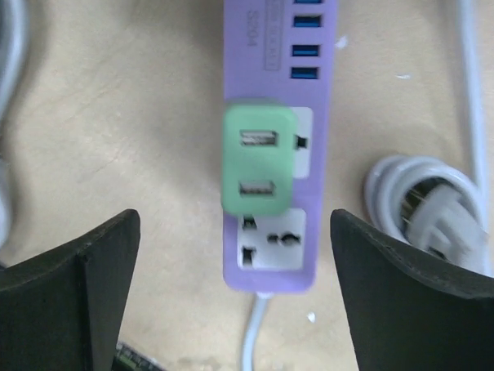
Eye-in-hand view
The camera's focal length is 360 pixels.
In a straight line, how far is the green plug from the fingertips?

1.3 inches.

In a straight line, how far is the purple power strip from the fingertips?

2.6 inches.

